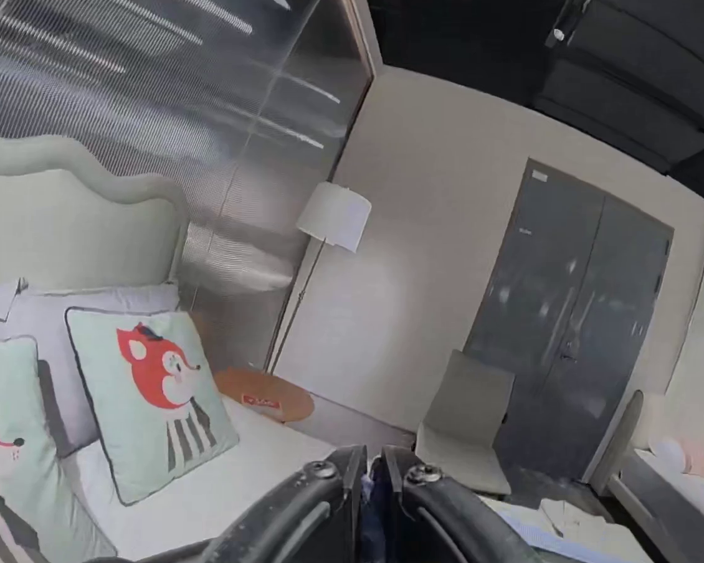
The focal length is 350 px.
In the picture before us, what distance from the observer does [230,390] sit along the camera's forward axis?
1.451m

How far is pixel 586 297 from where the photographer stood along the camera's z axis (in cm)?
231.7

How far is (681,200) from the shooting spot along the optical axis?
2109 millimetres

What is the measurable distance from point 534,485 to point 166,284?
270.1cm

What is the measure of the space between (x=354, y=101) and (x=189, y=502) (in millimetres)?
2733

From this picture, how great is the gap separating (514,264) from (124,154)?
8.055 ft

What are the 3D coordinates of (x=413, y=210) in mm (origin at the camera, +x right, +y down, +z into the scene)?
(459, -539, 2597)

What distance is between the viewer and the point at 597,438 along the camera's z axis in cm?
226.4

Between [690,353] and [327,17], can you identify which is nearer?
[327,17]

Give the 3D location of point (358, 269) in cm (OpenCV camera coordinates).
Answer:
(4.8, -9.2, 266.0)

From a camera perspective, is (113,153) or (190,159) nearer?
(113,153)

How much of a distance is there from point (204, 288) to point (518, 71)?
2.879m

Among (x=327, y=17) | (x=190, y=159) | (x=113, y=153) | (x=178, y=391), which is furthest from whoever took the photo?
(x=327, y=17)

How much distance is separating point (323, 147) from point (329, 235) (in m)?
0.814

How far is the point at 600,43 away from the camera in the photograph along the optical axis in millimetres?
1398

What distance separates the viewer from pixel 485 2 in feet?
7.845

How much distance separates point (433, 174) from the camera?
2575mm

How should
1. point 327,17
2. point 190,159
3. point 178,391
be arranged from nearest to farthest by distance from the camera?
point 178,391 → point 190,159 → point 327,17

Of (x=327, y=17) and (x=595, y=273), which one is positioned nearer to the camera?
(x=327, y=17)

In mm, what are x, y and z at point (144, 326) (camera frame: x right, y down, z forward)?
(-487, 98, 737)

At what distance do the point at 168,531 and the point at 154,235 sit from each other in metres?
0.893

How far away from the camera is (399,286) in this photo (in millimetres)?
2600

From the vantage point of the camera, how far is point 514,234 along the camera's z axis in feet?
8.022
